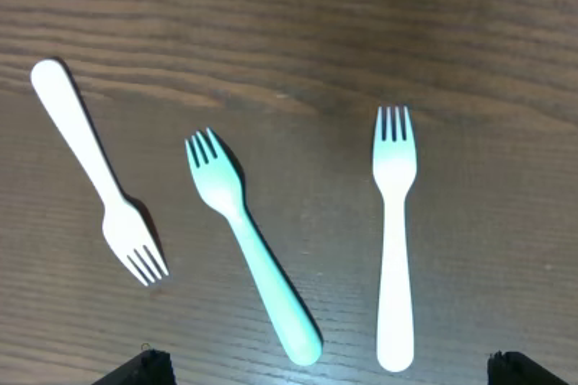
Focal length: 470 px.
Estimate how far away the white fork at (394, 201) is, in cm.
28.4
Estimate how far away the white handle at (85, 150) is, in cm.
30.5
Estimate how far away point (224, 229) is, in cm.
29.4
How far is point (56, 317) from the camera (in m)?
0.30
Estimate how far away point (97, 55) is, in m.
0.30
